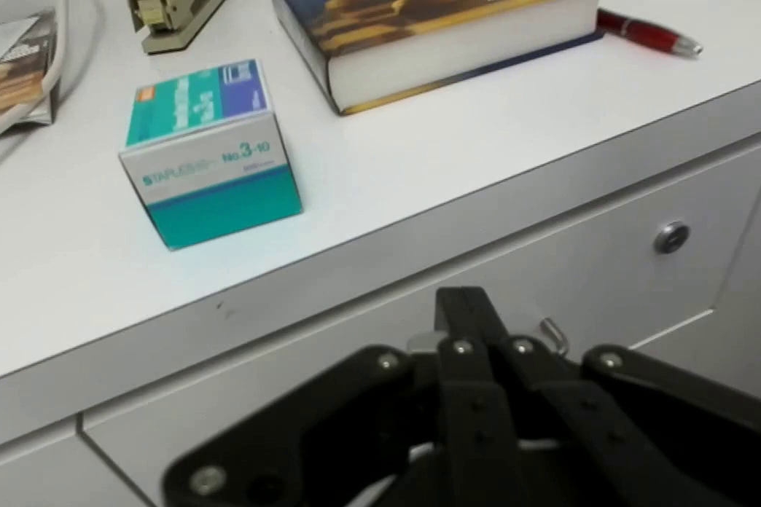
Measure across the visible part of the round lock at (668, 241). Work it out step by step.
True size ≈ 2.5 cm
Endpoints: (660, 254), (682, 221)
Size in the image = √((682 - 660)² + (254 - 221)²) = 40 px
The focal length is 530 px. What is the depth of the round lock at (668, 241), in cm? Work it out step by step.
Distance = focal length × true size / size in the image = 530 × 2.5 / 40 = 33.1 cm
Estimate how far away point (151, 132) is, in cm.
24.3
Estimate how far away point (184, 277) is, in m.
0.256
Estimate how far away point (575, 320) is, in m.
0.373
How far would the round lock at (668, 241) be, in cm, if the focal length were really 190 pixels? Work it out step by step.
Distance = focal length × true size / size in the image = 190 × 2.5 / 40 = 11.9 cm
